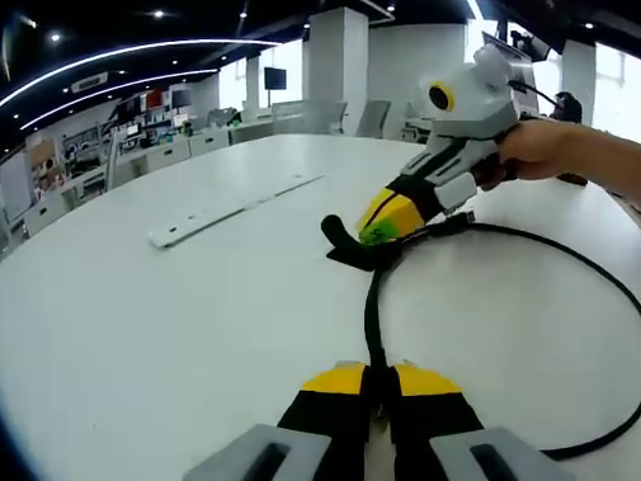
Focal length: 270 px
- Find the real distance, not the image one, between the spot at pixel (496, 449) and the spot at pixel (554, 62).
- 4996 mm
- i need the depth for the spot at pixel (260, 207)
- 343 mm
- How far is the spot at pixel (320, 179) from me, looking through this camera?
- 432 mm
